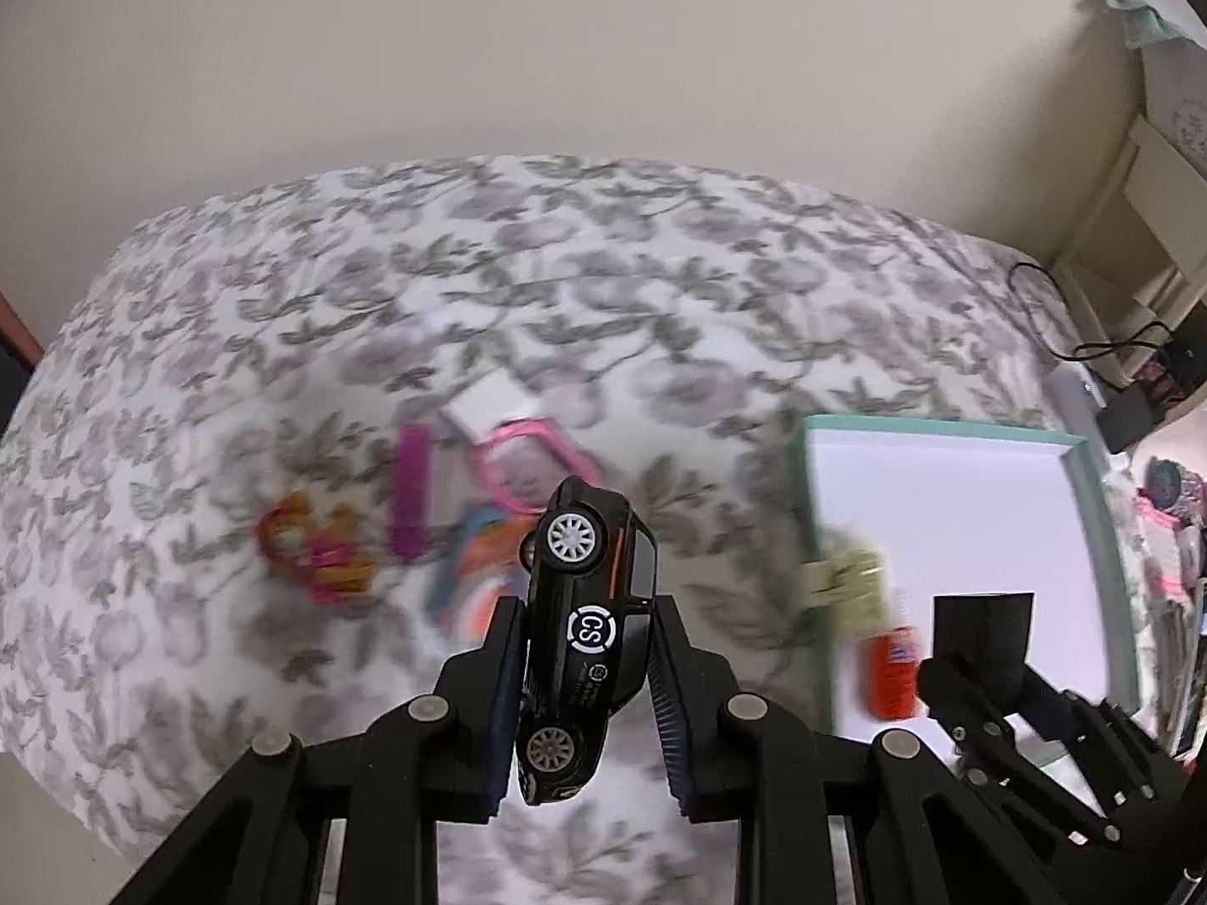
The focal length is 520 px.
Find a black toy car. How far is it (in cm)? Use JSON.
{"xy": [589, 552], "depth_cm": 10.1}
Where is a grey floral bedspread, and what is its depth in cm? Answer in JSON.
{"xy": [252, 347], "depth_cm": 35.1}
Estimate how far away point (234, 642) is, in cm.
24.8
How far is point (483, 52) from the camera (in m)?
0.370
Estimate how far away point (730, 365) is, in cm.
32.6
